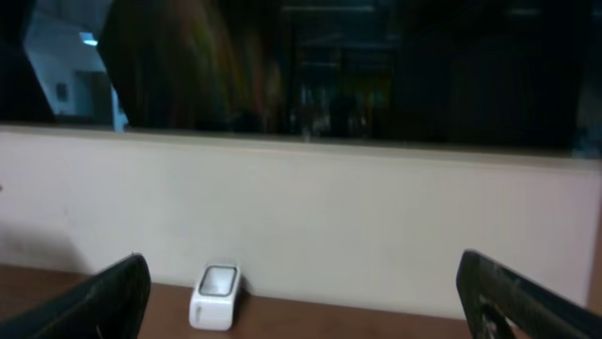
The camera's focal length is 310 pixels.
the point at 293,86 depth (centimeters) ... 70.3
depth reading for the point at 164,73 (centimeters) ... 74.1
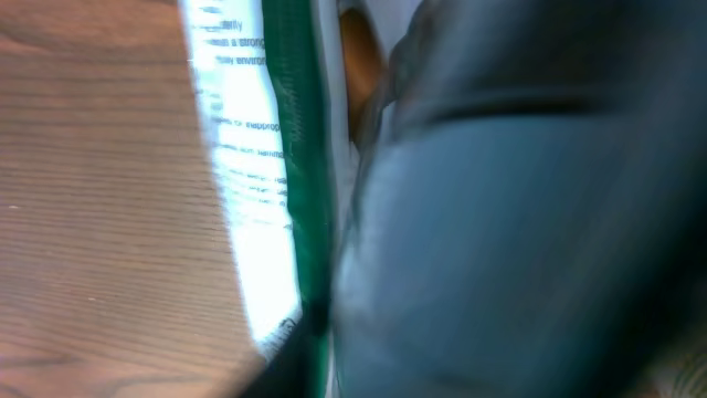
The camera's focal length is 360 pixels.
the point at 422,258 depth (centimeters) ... 11.8
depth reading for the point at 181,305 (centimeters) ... 17.9
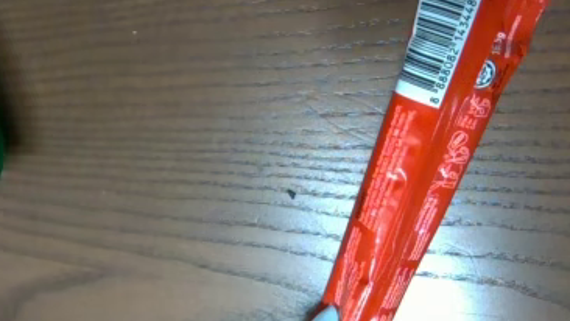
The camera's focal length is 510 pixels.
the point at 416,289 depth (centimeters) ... 17.5
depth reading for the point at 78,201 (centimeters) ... 21.8
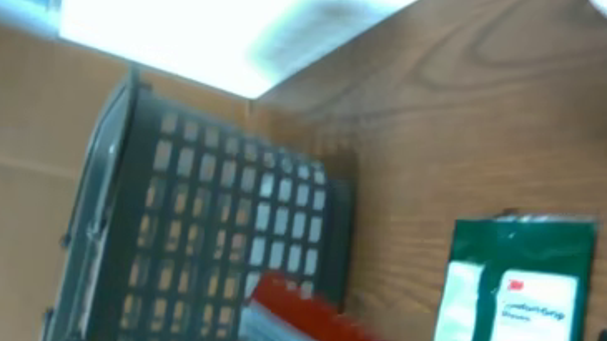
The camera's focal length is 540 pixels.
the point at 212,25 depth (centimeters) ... 80.8
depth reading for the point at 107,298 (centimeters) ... 45.4
